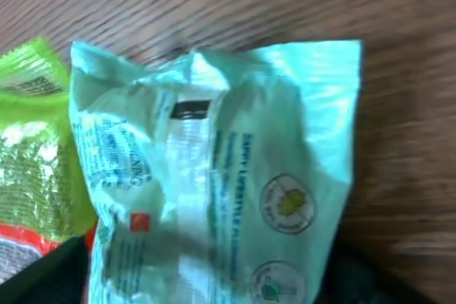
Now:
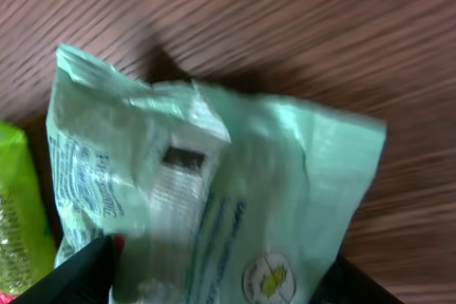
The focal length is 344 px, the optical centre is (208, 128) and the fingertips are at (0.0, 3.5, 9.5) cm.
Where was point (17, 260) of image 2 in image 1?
[62, 209]
